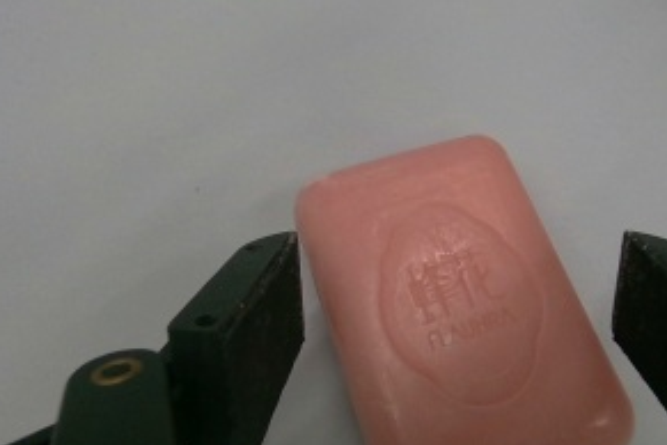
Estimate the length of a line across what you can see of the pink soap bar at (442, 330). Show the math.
Physical span ≈ 5.0 cm
Edge pixels: (342, 362), (572, 290)
Apparent span = sqrt((572 - 342)^2 + (362 - 290)^2) = 241 px
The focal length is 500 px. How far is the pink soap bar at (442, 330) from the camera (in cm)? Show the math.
Depth = focal length * physical span / apparent span = 500 * 5.0 / 241 = 10.4 cm
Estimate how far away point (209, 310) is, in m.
0.070
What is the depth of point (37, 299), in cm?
12.3
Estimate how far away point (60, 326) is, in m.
0.121
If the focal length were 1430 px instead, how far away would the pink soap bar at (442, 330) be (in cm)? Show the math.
Depth = focal length * physical span / apparent span = 1430 * 5.0 / 241 = 29.7 cm
